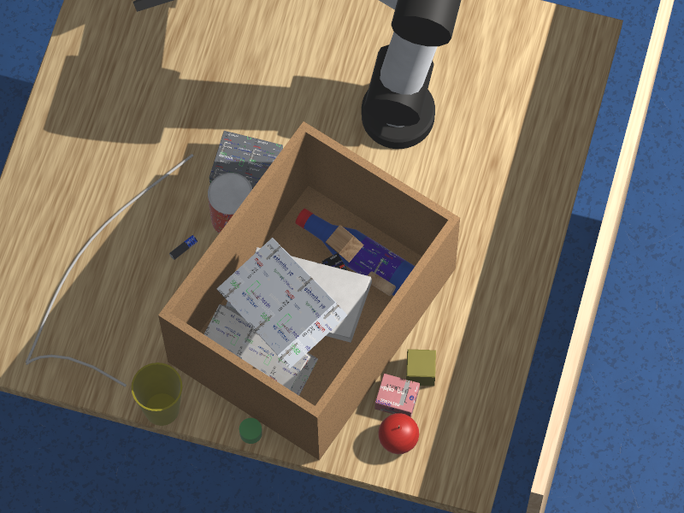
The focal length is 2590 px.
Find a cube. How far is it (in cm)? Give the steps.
Location: (344, 243)
Endpoints: (333, 234), (356, 253)
Span in the image = sqrt((356 - 333)^2 + (253 - 234)^2) = 30 px
True span ≈ 4.8 cm
Distance = focal length * true span / span in the image = 2590 * 4.8 / 30 = 414.4 cm
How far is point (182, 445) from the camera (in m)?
5.121
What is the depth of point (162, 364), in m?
4.111
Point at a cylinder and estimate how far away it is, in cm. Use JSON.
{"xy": [250, 430], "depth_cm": 416.2}
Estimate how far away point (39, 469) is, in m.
5.105
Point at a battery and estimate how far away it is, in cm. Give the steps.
Location: (183, 247)
Endpoints: (171, 257), (195, 237)
Span in the image = sqrt((195 - 171)^2 + (257 - 237)^2) = 31 px
True span ≈ 5.1 cm
Distance = focal length * true span / span in the image = 2590 * 5.1 / 31 = 426.1 cm
